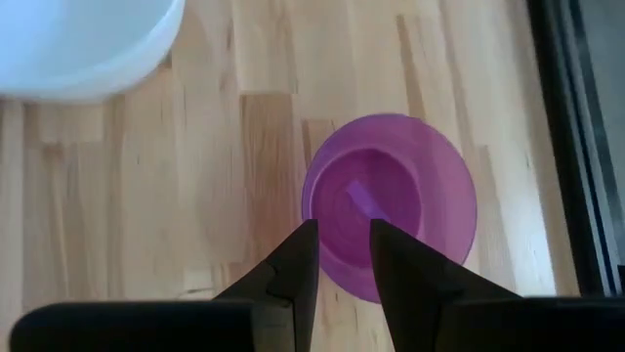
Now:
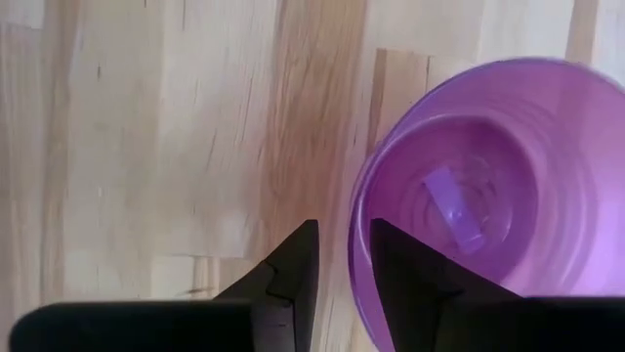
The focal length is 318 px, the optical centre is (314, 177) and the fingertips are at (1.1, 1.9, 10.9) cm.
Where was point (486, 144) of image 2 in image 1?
[378, 163]
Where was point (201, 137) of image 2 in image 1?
[205, 189]
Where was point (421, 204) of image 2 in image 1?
[347, 205]
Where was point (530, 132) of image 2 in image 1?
[402, 153]
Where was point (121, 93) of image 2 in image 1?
[153, 169]
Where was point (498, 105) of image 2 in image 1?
[377, 140]
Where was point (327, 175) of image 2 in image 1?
[286, 199]
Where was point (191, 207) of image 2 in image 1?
[204, 233]
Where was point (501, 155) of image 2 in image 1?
[388, 169]
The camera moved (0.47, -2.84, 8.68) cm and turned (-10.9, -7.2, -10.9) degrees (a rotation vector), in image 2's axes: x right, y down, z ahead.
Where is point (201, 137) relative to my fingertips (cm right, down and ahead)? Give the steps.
Match in image 1: (205, 189)
Lens distortion: small
Corrected for the turn = (205, 189) rotated by (10.9, 7.2, 10.9) degrees = (252, 112)
Shift in x = 252 - 201 = 51 px
Pixels from centre = 252 - 314 = -62 px
Depth = (focal length * move right - pixels from centre * move ahead) / shift = (318 * 0.47 - (-62) * 8.68) / 51 = (149.46 - (-538.16)) / 51 = 687.62 / 51 = 13.5 cm
Right of the camera = (x - centre x) * depth / focal length = (201 - 314) * 13.5 / 318 = -4.8 cm
Down from the camera = (y - centre y) * depth / focal length = (137 - 177) * 13.5 / 318 = -1.7 cm
From the fingertips = (right, down, depth) - fingertips = (-4.8, -1.7, 13.5) - (1.1, 1.9, 10.9) = (-5.9, -3.6, 2.6) cm
Between the fingers? no
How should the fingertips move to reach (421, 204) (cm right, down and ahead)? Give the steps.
Match in image 1: (347, 205)
Lens distortion: small
Corrected for the turn = (347, 205) rotated by (10.9, 7.2, 10.9) degrees = (388, 154)
Shift in y = 154 - 204 = -50 px
Pixels from centre = 154 - 177 = -23 px
Depth = (focal length * move down - pixels from centre * move ahead) / shift = (318 * (-2.84) - (-23) * 8.68) / (-50) = (-903.12 - (-199.64)) / (-50) = -703.48 / (-50) = 14.1 cm
Right of the camera = (x - centre x) * depth / focal length = (421 - 314) * 14.1 / 318 = 4.7 cm
Down from the camera = (y - centre y) * depth / focal length = (204 - 177) * 14.1 / 318 = 1.2 cm
From the fingertips = (right, down, depth) - fingertips = (4.7, 1.2, 14.1) - (1.1, 1.9, 10.9) = (3.6, -0.7, 3.2) cm
Between the fingers? no
